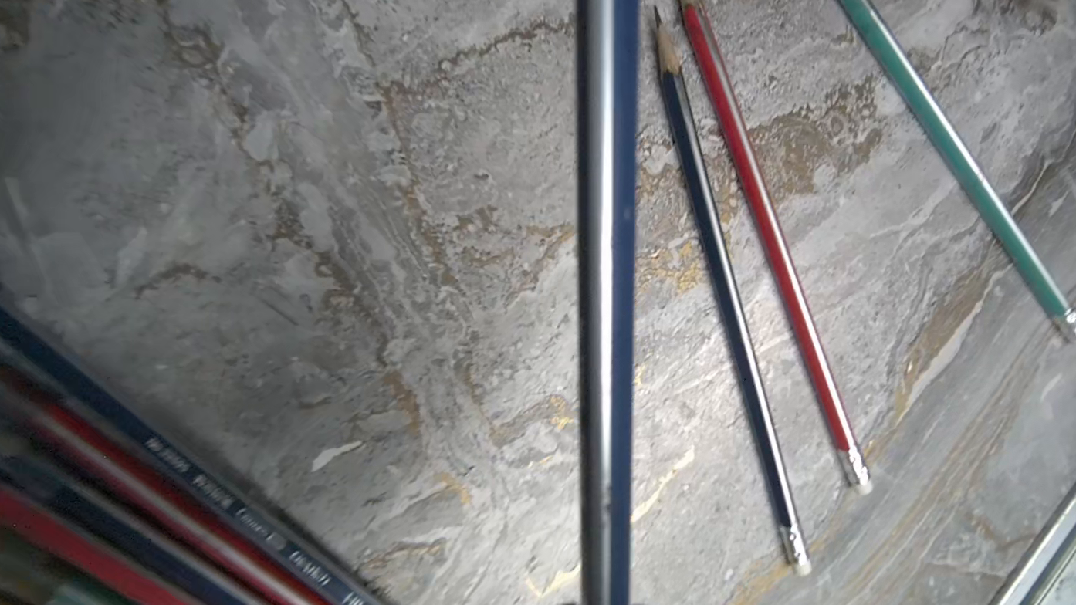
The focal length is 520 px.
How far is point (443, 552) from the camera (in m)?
0.16
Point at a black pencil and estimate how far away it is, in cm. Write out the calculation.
Location: (671, 82)
Opposite edges: (654, 13), (799, 573)
Size in pixels = √((799 − 654)² + (573 − 13)²) = 578 px
Physical size ≈ 18.5 cm
Depth = focal length × physical size / size in pixels = 520 × 18.5 / 578 = 16.6 cm
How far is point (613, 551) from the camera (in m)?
0.07
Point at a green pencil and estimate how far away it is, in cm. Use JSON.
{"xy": [857, 5], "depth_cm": 17.3}
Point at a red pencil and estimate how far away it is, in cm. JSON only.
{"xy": [692, 1], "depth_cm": 15.9}
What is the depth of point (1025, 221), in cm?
20.6
